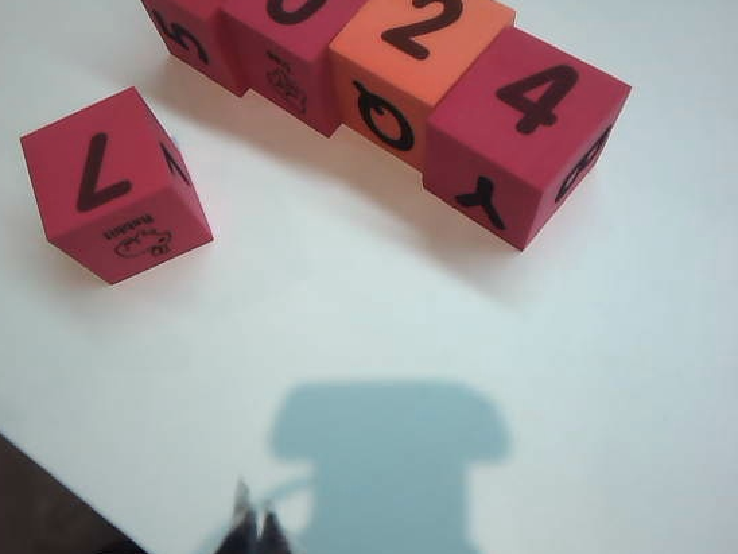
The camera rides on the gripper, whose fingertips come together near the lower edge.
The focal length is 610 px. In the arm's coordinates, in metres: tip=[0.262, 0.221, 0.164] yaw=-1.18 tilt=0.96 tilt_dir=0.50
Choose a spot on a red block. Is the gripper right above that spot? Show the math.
Red block: at (116, 197)
Spot straight below the gripper: (353, 539)
Error right in the image ~ -0.082 m
Error up in the image ~ 0.116 m
Image right, in the arm's axes = (cos(yaw), sin(yaw)) = (cos(-1.18), sin(-1.18)) = (0.381, -0.925)
Image up, in the arm's axes = (-sin(yaw), cos(yaw)) = (0.925, 0.381)
Move = error right * image right + error up * image up = -0.082 * (0.381, -0.925) + 0.116 * (0.925, 0.381) = (0.076, 0.120) m
Goal = tip + move = (0.262, 0.221) + (0.076, 0.120) = (0.338, 0.341) m
Distance to move = sqrt(0.076**2 + 0.120**2) = 0.142 m
Lined up (within 0.02 m)? 0.142 >= 0.02, so no
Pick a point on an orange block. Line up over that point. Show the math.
Orange block: at (404, 49)
Spot straight below the gripper: (353, 539)
Error right in the image ~ 0.027 m
Error up in the image ~ 0.170 m
Image right, in the arm's axes = (cos(yaw), sin(yaw)) = (cos(-1.18), sin(-1.18)) = (0.381, -0.925)
Image up, in the arm's axes = (-sin(yaw), cos(yaw)) = (0.925, 0.381)
Move = error right * image right + error up * image up = 0.027 * (0.381, -0.925) + 0.170 * (0.925, 0.381) = (0.168, 0.040) m
Goal = tip + move = (0.262, 0.221) + (0.168, 0.040) = (0.430, 0.261) m
Distance to move = sqrt(0.168**2 + 0.040**2) = 0.173 m
Already lined up (within 0.02 m)? 0.173 >= 0.02, so no
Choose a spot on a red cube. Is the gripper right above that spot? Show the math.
Red cube: at (284, 14)
Spot straight below the gripper: (353, 539)
Error right in the image ~ -0.020 m
Error up in the image ~ 0.193 m
Image right, in the arm's axes = (cos(yaw), sin(yaw)) = (cos(-1.18), sin(-1.18)) = (0.381, -0.925)
Image up, in the arm's axes = (-sin(yaw), cos(yaw)) = (0.925, 0.381)
Move = error right * image right + error up * image up = -0.020 * (0.381, -0.925) + 0.193 * (0.925, 0.381) = (0.171, 0.092) m
Goal = tip + move = (0.262, 0.221) + (0.171, 0.092) = (0.433, 0.313) m
Distance to move = sqrt(0.171**2 + 0.092**2) = 0.194 m
Lined up (within 0.02 m)? 0.194 >= 0.02, so no
